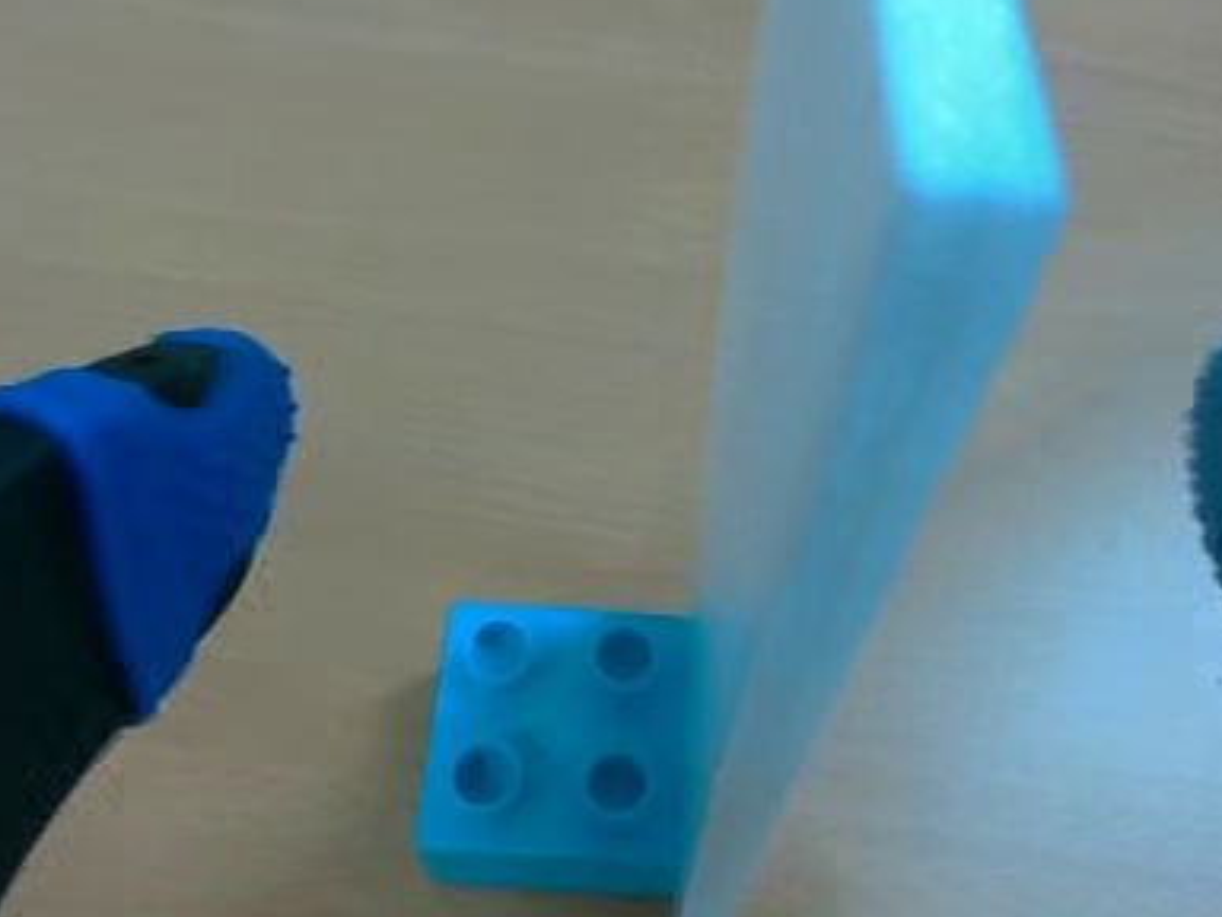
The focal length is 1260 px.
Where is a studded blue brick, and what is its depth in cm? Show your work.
Position in the image: (548, 746)
Opposite edges: (553, 889), (572, 609)
Apparent size = √((572 − 553)² + (889 − 609)²) = 281 px
Real size ≈ 3.4 cm
Depth = focal length × real size ÷ apparent size = 1260 × 3.4 ÷ 281 = 15.2 cm
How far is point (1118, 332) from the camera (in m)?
0.213
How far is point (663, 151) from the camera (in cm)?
23.0
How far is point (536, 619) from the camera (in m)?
0.162
